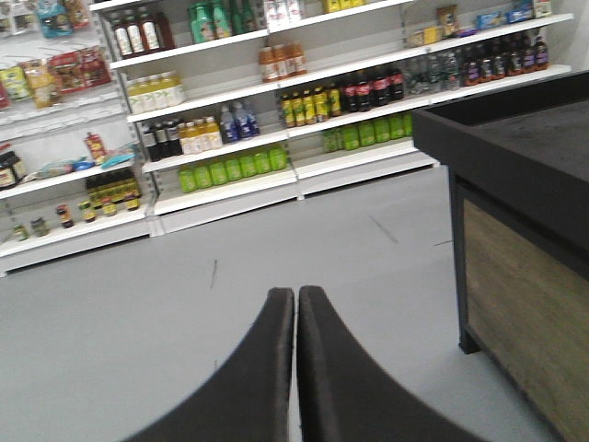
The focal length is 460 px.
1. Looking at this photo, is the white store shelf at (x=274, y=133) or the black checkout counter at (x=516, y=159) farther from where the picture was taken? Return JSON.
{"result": "white store shelf"}
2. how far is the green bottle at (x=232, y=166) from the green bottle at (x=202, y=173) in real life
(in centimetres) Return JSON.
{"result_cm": 19.6}
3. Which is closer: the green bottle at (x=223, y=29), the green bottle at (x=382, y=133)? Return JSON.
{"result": "green bottle at (x=223, y=29)"}
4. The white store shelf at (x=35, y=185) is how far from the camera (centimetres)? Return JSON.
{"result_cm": 263.6}
